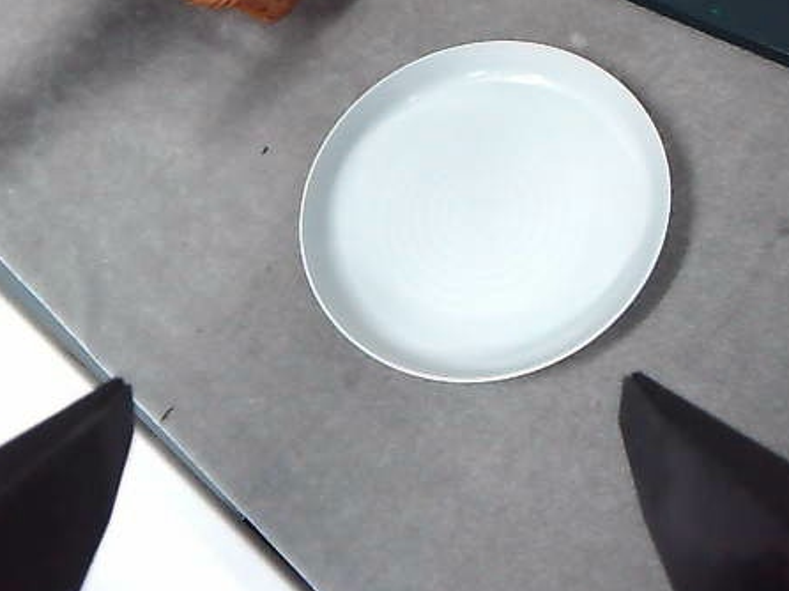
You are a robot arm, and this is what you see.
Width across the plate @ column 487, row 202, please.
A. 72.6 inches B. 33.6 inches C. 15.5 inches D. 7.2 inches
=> D
